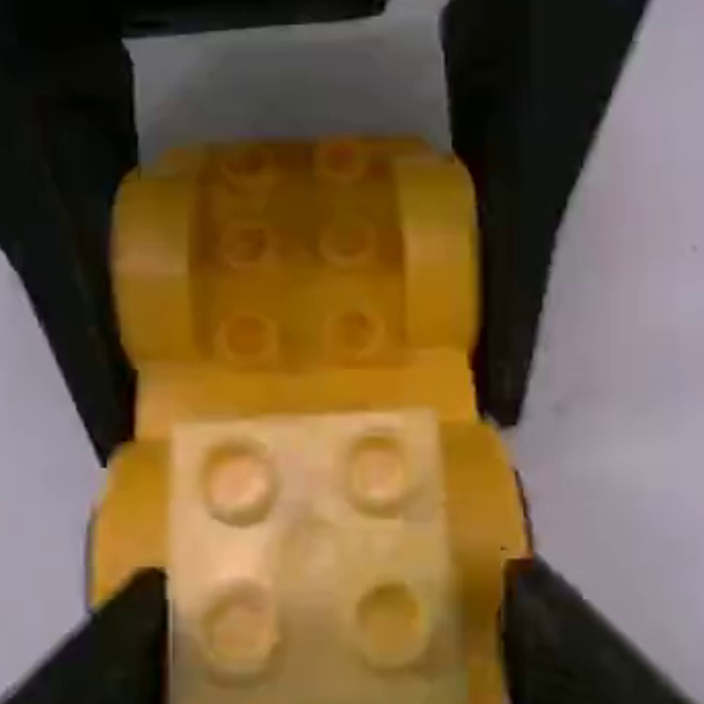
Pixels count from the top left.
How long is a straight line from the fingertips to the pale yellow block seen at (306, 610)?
0.3in
